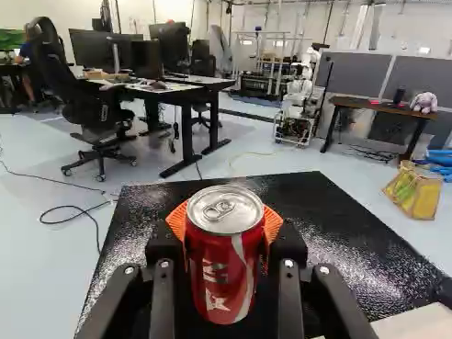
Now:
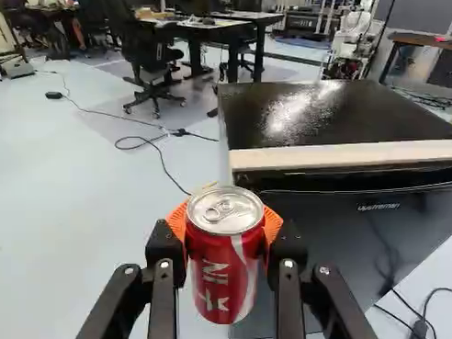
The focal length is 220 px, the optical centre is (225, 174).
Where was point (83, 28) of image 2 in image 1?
[32, 84]
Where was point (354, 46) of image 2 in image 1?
[301, 108]
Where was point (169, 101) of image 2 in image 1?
[117, 161]
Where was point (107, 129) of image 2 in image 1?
[36, 196]
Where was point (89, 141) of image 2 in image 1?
[8, 213]
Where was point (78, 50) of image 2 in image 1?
[27, 104]
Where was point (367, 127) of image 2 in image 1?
hidden
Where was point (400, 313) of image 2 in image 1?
out of view
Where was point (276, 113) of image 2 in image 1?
hidden
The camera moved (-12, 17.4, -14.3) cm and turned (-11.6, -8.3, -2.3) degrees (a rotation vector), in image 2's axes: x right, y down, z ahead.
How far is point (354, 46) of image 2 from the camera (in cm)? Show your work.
Same point in image 1: (301, 108)
Lens distortion: small
With the camera's turn undone = (301, 108) rotated by (11.6, 8.3, 2.3) degrees = (352, 53)
Shift in y = 53 - 46 = 7 px, too small to triangulate
Estimated depth ≈ 254.6 cm
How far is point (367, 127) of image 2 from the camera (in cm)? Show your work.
Same point in image 1: hidden, so can't triangulate
Estimated depth ≈ 43.0 cm
